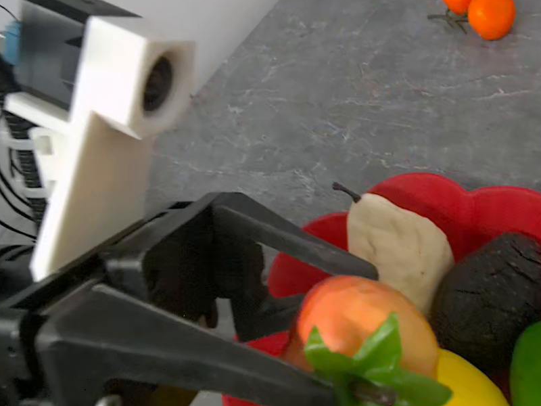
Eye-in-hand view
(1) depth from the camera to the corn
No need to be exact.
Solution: This photo doesn't show any corn.
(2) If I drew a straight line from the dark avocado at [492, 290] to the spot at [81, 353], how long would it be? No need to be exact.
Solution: 212 millimeters
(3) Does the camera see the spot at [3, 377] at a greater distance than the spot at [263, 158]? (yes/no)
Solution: no
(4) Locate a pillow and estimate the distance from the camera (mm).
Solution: This image doesn't seem to have a pillow in it.
